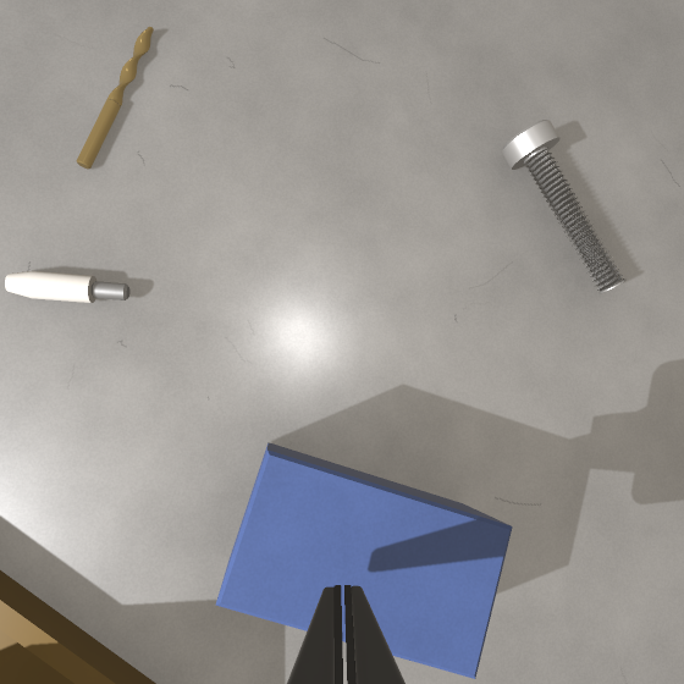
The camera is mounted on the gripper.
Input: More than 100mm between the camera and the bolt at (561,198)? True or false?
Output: true
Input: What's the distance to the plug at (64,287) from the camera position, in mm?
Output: 163mm
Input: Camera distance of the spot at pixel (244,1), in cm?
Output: 19cm
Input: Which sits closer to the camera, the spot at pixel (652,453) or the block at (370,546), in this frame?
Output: the block at (370,546)
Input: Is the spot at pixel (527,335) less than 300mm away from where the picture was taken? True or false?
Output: true
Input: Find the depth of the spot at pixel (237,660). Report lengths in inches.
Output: 6in
